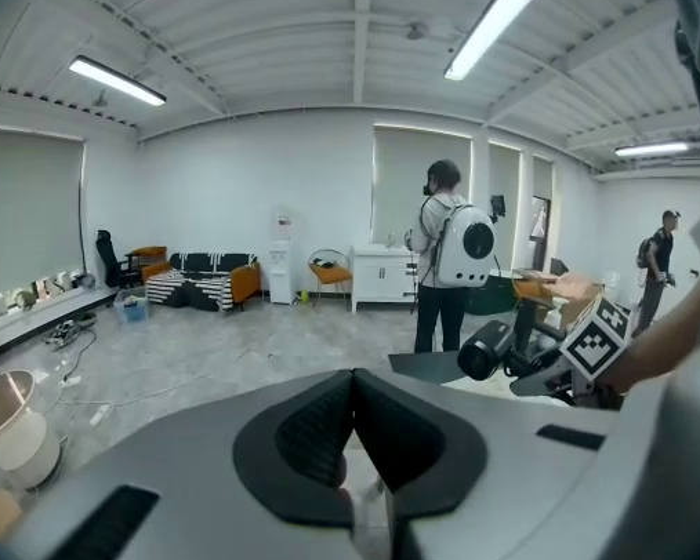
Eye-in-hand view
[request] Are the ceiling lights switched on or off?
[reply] The ceiling lights are switched on.
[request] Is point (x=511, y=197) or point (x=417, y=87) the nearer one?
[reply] point (x=417, y=87)
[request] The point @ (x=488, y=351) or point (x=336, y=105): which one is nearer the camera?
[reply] point @ (x=488, y=351)
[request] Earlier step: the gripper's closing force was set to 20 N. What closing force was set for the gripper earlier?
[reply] 20 N
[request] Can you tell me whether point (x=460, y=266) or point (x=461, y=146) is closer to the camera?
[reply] point (x=460, y=266)
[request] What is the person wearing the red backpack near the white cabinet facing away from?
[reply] The backpack worn by the person near the white cabinet is white with a black round panel, not red.
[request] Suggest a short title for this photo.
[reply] Gripper view of a bright white room
